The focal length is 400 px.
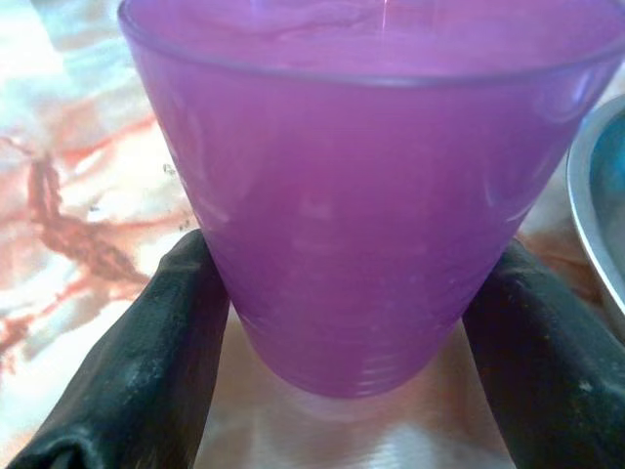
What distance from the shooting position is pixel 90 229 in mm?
153

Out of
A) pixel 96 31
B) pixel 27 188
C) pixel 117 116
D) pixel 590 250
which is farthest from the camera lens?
pixel 96 31

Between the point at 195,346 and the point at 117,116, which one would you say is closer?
the point at 195,346

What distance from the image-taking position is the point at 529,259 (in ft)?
0.236

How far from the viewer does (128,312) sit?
0.064 metres

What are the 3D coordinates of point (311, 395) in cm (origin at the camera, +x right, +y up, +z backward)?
(-0.2, -4.1, -9.9)

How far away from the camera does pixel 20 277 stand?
0.449 ft

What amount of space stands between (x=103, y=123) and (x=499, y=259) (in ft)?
0.692

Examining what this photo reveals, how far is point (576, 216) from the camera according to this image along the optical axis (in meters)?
0.091

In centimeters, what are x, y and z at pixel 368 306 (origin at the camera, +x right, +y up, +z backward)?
(0.8, -1.2, -6.2)

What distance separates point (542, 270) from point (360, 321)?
33 mm

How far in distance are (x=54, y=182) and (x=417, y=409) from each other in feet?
0.571

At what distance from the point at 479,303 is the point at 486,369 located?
0.040 feet

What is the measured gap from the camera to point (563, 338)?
2.27 inches

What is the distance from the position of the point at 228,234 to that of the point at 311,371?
0.040 metres

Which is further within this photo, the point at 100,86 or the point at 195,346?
the point at 100,86

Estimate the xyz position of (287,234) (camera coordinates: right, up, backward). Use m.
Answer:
(-0.004, -0.001, -0.057)

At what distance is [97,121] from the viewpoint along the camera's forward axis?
0.211m

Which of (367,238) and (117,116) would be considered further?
(117,116)

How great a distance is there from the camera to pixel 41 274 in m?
0.138

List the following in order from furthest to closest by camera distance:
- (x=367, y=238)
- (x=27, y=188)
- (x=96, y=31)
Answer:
(x=96, y=31)
(x=27, y=188)
(x=367, y=238)

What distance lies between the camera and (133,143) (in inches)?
7.72

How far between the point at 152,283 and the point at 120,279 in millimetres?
78
